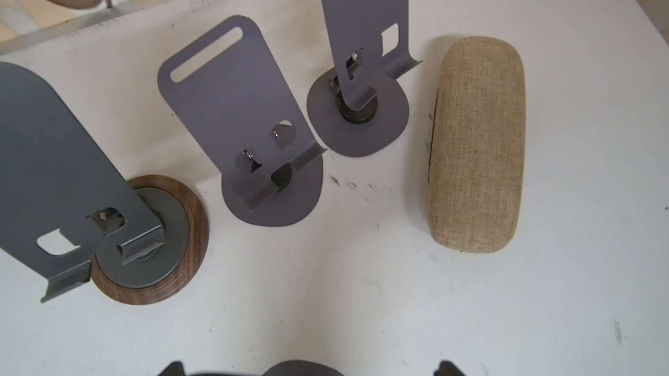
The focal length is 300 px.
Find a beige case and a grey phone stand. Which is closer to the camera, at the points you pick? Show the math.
Beige case: at (480, 110), depth ≈ 21.5 cm
Grey phone stand: at (234, 105), depth ≈ 16.5 cm
Compare the depths: 16.5 < 21.5
Closer: grey phone stand
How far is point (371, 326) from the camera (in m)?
0.22
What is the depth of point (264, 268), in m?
0.23
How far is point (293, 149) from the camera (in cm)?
19.0
